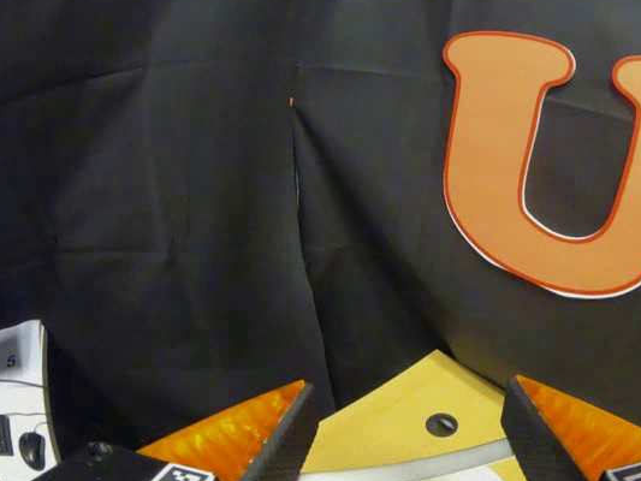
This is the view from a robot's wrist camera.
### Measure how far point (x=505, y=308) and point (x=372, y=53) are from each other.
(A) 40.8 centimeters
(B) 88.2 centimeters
(A) 40.8 centimeters

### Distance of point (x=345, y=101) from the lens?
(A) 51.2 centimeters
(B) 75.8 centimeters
(A) 51.2 centimeters

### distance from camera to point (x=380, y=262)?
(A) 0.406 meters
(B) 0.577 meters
(B) 0.577 meters

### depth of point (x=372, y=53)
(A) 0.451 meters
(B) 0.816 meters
(A) 0.451 meters

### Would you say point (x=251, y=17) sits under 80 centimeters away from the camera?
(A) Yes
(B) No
(A) Yes

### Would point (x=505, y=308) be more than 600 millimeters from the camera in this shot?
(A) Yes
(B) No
(B) No

